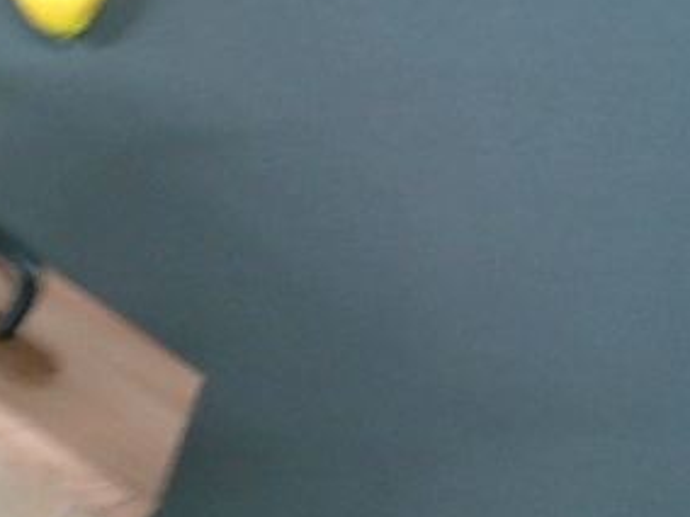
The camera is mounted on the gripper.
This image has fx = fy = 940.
What's the camera depth reading for pixel (205, 214) in m? Answer in a sentence.
It's roughly 0.588 m from the lens.
how far apart pixel (564, 324) and pixel (528, 486)
Answer in m. Tell me briefly.
Around 0.116 m, point to point.
I'd like the distance from the camera to pixel (69, 467). Answer in m. Tell me briefly.
Around 0.295 m.
Range to pixel (669, 338) in m? Tell me briefly.
Somewhere near 0.619 m.
